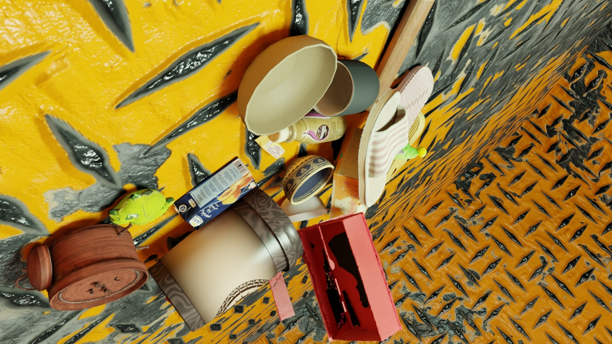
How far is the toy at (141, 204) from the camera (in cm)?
61.4
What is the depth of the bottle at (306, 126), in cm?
73.4
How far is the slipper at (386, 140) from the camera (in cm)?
80.5
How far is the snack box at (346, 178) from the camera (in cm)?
97.5
